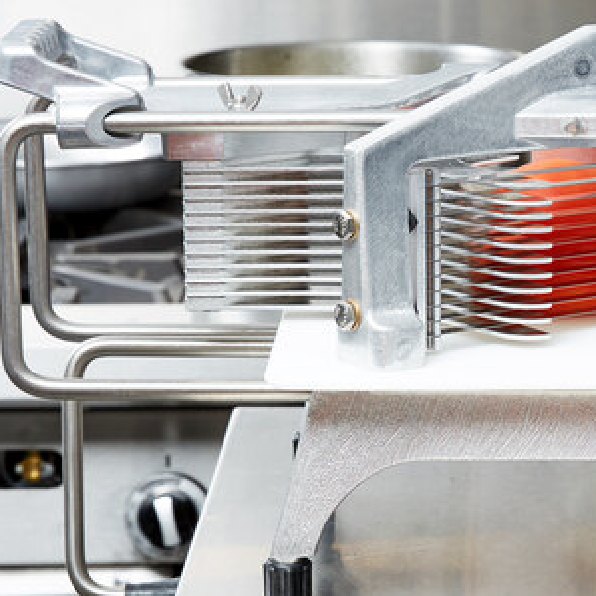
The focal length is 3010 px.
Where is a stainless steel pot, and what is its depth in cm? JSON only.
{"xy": [344, 56], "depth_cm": 199.3}
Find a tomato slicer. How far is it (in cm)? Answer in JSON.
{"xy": [579, 269], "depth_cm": 109.1}
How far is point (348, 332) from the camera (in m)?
1.042
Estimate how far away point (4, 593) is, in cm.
151.4
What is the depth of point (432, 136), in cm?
103.4
